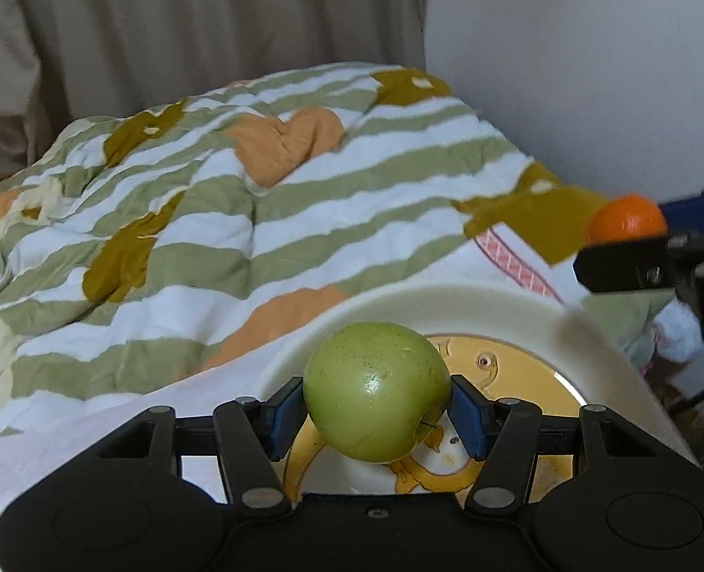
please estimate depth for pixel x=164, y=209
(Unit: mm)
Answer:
About 593 mm.
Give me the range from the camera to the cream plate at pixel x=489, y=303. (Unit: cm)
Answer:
About 19.7 cm.
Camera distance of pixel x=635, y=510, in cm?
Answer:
About 4.5 cm.
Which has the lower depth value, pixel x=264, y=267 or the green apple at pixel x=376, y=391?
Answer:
The green apple at pixel x=376, y=391.
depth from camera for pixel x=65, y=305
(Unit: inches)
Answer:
About 19.0 in.
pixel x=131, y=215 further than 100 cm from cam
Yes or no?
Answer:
No.
